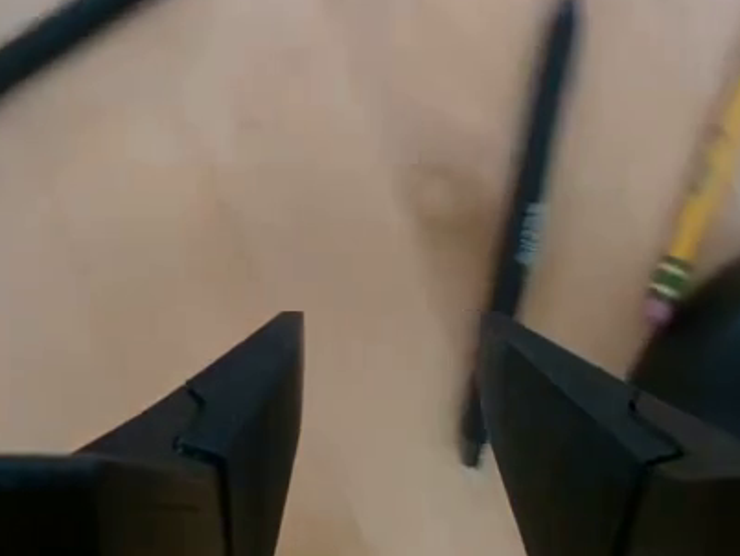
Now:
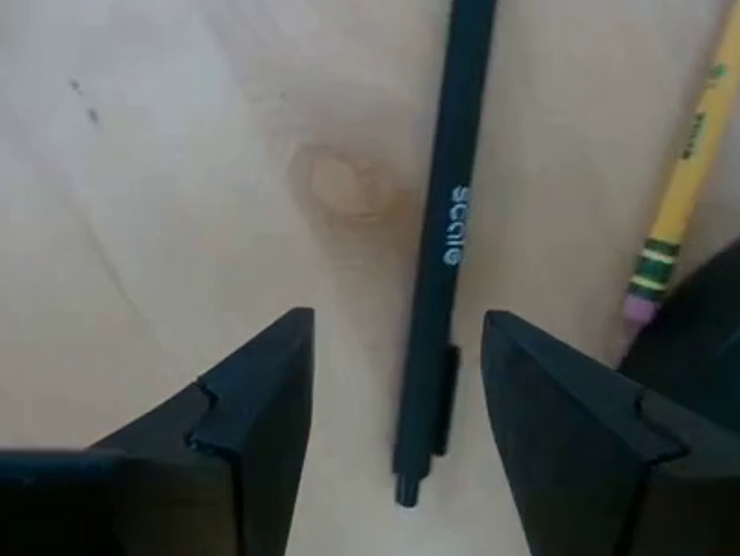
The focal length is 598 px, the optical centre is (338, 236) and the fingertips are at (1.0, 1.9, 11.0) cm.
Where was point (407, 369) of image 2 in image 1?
[478, 348]
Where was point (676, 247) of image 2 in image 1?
[689, 264]
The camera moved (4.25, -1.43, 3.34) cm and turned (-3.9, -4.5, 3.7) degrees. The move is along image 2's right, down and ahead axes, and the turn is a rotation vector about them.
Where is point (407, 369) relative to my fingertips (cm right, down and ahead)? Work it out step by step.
Same point in image 1: (478, 348)
Lens distortion: small
Corrected for the turn = (478, 348) rotated by (3.9, 4.5, -3.7) degrees = (533, 297)
Shift in x = 533 - 407 = 126 px
Pixels from centre = 533 - 338 = 195 px
Depth = (focal length * move right - pixels from centre * move ahead) / shift = (598 * 4.25 - 195 * 3.34) / 126 = (2541.5 - 651.3) / 126 = 1890.2 / 126 = 15.0 cm
Right of the camera = (x - centre x) * depth / focal length = (407 - 338) * 15.0 / 598 = 1.7 cm
Down from the camera = (y - centre y) * depth / focal length = (369 - 236) * 15.0 / 598 = 3.3 cm
From the fingertips = (right, down, depth) - fingertips = (1.7, 3.3, 15.0) - (1.0, 1.9, 11.0) = (0.7, 1.4, 4.0) cm
Between the fingers? no
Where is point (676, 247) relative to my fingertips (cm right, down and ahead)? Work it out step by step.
Same point in image 1: (689, 264)
Lens distortion: small
Corrected for the turn = (689, 264) rotated by (3.9, 4.5, -3.7) degrees = (755, 198)
Shift in x = 755 - 676 = 79 px
Pixels from centre = 755 - 338 = 417 px
Depth = (focal length * move right - pixels from centre * move ahead) / shift = (598 * 4.25 - 417 * 3.34) / 79 = (2541.5 - 1392.78) / 79 = 1148.72 / 79 = 14.5 cm
Right of the camera = (x - centre x) * depth / focal length = (676 - 338) * 14.5 / 598 = 8.2 cm
Down from the camera = (y - centre y) * depth / focal length = (247 - 236) * 14.5 / 598 = 0.3 cm
From the fingertips = (right, down, depth) - fingertips = (8.2, 0.3, 14.5) - (1.0, 1.9, 11.0) = (7.2, -1.6, 3.5) cm
Between the fingers? no
